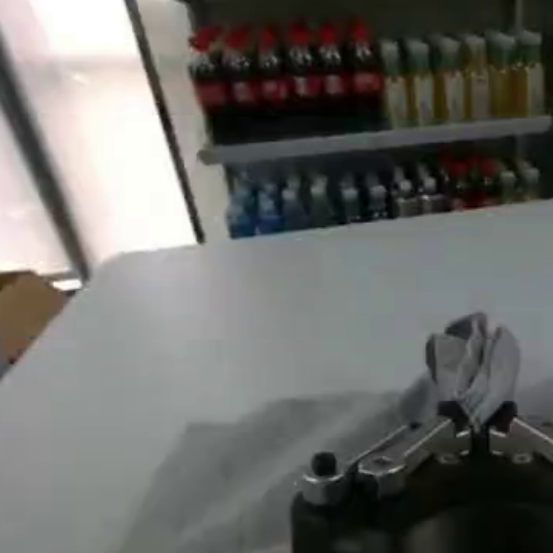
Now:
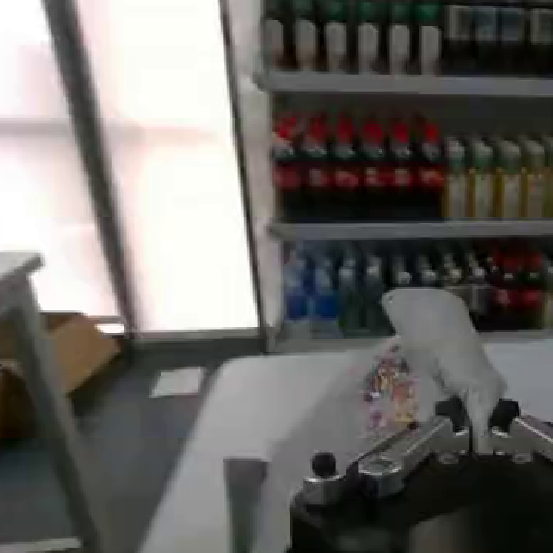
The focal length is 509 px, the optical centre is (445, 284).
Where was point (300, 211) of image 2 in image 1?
[232, 132]
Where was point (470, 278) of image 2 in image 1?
[422, 190]
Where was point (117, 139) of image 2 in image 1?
[33, 72]
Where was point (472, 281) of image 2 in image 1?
[423, 193]
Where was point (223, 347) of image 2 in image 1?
hidden
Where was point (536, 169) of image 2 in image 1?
[479, 66]
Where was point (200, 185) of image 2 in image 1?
[134, 121]
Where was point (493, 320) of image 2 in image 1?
hidden
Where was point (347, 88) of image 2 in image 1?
out of view
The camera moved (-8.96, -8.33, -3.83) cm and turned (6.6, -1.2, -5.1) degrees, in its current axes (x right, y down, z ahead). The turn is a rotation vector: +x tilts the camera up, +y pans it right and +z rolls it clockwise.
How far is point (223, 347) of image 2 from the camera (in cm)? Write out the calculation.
Match in image 1: hidden, so can't triangulate
Estimated depth ≈ 204.3 cm
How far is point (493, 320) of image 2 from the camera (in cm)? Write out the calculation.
Match in image 1: hidden, so can't triangulate
Estimated depth ≈ 148.5 cm
